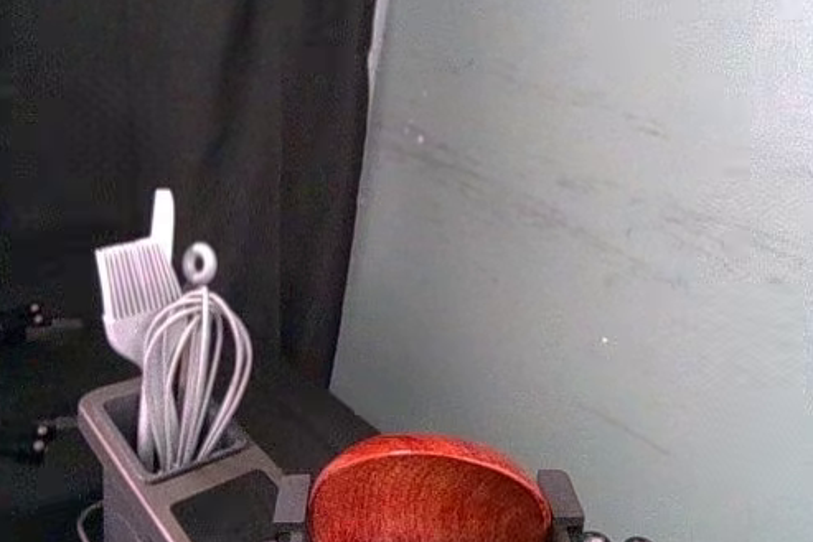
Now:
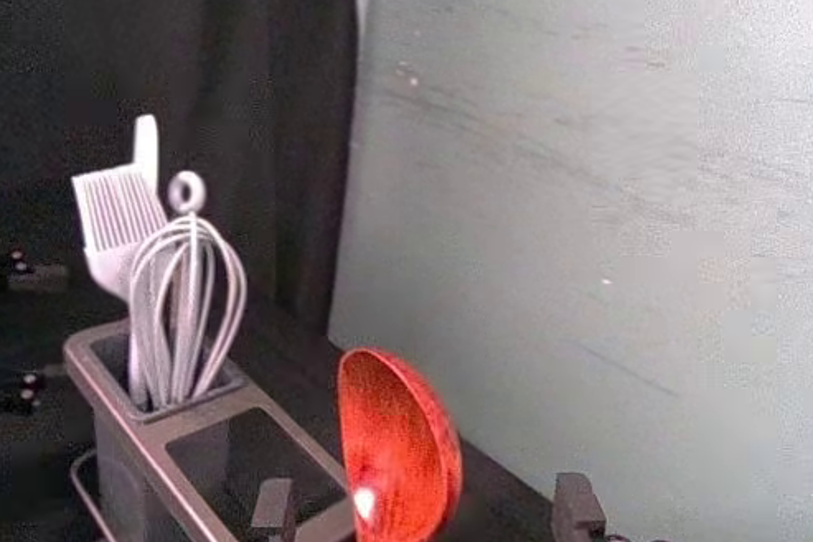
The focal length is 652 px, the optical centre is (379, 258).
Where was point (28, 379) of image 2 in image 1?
[41, 431]
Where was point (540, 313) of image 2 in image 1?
[539, 369]
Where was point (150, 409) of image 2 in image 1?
[157, 470]
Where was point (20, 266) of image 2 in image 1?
[37, 318]
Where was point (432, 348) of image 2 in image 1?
[434, 400]
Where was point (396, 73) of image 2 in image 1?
[404, 130]
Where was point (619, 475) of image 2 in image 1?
[617, 534]
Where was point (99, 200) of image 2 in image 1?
[119, 272]
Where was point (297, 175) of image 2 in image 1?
[305, 226]
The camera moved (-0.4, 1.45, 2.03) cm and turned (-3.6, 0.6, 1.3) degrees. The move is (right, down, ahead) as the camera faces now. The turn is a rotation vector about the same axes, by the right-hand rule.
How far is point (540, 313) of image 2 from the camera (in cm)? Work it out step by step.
Match in image 1: (539, 369)
Lens distortion: small
Without the rotation = (539, 369) rotated by (3.6, -0.6, -1.3) degrees = (532, 323)
Parallax in y = 323 - 313 = 10 px
Pixels from centre = 323 - 258 = 65 px
Depth = (focal length * move down - pixels from centre * move ahead) / parallax = (652 * 1.45 - 65 * 2.03) / 10 = (945.4 - 131.95) / 10 = 813.45 / 10 = 81.3 cm
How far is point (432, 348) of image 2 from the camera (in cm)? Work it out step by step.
Match in image 1: (434, 400)
Lens distortion: small
Without the rotation = (434, 400) rotated by (3.6, -0.6, -1.3) degrees = (429, 356)
Parallax in y = 356 - 348 = 8 px, too small to triangulate
Estimated depth: about 94.3 cm
